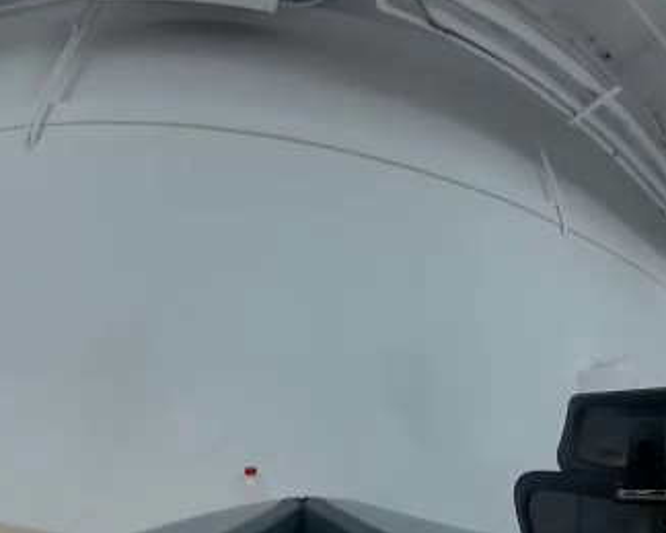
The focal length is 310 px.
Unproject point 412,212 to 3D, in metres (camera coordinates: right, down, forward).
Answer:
(0.330, -0.230, 1.330)

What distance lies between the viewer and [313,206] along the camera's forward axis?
3.814 ft

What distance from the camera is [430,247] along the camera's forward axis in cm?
128.2

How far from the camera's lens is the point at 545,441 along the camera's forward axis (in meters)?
1.107

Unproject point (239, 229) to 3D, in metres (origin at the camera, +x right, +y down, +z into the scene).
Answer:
(-0.305, -0.129, 1.020)

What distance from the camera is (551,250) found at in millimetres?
1669

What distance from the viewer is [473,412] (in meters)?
1.030

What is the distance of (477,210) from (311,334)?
1.086 metres

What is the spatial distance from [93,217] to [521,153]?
239.9 centimetres

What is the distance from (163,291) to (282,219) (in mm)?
466

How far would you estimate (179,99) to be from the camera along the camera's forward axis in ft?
3.971

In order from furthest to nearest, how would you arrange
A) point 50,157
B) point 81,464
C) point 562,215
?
point 562,215 > point 50,157 > point 81,464

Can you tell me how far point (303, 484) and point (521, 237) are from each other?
5.199ft

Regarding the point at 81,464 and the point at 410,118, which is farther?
the point at 410,118

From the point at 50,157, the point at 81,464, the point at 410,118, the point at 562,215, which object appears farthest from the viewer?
the point at 562,215

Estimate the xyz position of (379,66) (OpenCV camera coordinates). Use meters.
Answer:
(0.281, -1.203, 1.812)

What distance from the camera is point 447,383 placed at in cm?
103.7

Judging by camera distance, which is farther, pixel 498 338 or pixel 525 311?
pixel 525 311

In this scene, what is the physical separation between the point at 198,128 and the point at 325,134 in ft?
1.710

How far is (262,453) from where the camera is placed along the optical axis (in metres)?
0.733

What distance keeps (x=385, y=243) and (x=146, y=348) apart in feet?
2.941

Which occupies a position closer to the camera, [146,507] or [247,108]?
[146,507]

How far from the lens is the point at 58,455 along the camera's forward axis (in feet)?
1.775
